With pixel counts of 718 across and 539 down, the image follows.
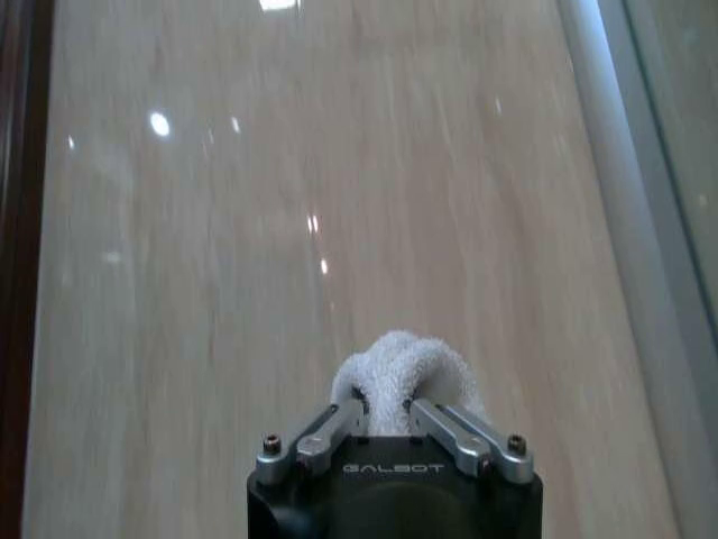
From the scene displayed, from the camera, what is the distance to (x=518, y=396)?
0.273 metres

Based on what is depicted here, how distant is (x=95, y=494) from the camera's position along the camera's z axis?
26.9 cm

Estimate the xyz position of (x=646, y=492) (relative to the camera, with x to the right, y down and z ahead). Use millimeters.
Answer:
(200, 116, 254)

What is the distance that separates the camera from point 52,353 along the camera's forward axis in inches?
11.41

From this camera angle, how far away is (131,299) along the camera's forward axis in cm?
29.7

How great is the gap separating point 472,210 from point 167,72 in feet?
0.965

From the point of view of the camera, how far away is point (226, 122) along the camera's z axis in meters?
0.325

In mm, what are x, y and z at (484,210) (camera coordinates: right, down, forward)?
(100, -39, 303)

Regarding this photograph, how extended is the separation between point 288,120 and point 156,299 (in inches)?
6.28

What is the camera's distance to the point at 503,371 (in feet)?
0.908

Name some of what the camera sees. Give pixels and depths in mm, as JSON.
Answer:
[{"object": "towel", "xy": [401, 376], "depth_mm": 173}]

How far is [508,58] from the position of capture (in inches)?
12.97

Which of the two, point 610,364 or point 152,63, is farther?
point 152,63

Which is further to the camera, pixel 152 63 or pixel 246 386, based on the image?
pixel 152 63

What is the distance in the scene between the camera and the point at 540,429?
0.267 meters

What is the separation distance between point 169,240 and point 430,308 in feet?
0.726

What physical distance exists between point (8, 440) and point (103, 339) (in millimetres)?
83
